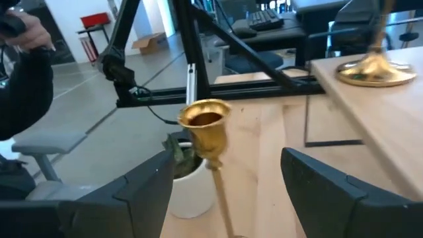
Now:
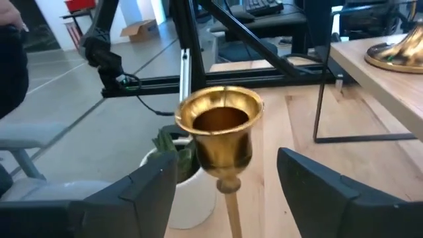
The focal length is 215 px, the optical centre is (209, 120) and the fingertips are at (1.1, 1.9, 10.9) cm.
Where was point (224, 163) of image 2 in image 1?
[208, 147]
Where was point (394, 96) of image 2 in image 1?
[350, 106]
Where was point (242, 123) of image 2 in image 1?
[218, 120]
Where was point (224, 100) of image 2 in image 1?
[208, 107]
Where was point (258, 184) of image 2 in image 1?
[252, 182]
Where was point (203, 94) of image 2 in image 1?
[194, 104]
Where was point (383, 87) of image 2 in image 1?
[343, 99]
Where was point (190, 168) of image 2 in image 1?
[192, 166]
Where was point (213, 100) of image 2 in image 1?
[202, 108]
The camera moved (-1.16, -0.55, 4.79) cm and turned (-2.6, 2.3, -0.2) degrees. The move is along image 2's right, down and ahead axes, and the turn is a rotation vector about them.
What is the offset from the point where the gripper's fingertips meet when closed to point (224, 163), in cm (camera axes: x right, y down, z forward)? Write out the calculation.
Match in image 1: (208, 147)
Lens distortion: small
With the camera's turn undone = (208, 147) rotated by (2.6, -2.3, 0.2) degrees = (199, 137)
Shift in y = 137 - 163 = -26 px
Pixels from centre = 137 - 120 = 17 px
Depth = (focal length * move down - pixels from centre * move ahead) / shift = (215 * (-0.55) - 17 * 4.79) / (-26) = (-118.25 - 81.43) / (-26) = -199.68 / (-26) = 7.7 cm
Right of the camera = (x - centre x) * depth / focal length = (224 - 209) * 7.7 / 215 = 0.5 cm
Down from the camera = (y - centre y) * depth / focal length = (163 - 120) * 7.7 / 215 = 1.5 cm
Offset = (right, down, depth) - fingertips = (0.5, 1.5, 7.7) - (1.1, 1.9, 10.9) = (-0.6, -0.4, -3.2) cm
Would the fingertips close on that exact spot? maybe
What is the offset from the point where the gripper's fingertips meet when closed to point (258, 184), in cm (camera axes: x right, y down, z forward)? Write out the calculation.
Match in image 1: (252, 182)
Lens distortion: small, but the shift is too small to rely on once the turn is undone
Depth: about 27.9 cm
Right of the camera = (x - centre x) * depth / focal length = (258 - 209) * 27.9 / 215 = 6.4 cm
Down from the camera = (y - centre y) * depth / focal length = (184 - 120) * 27.9 / 215 = 8.3 cm
Offset = (right, down, depth) - fingertips = (6.4, 8.3, 27.9) - (1.1, 1.9, 10.9) = (5.3, 6.4, 17.0) cm
Would the fingertips close on that exact spot? no
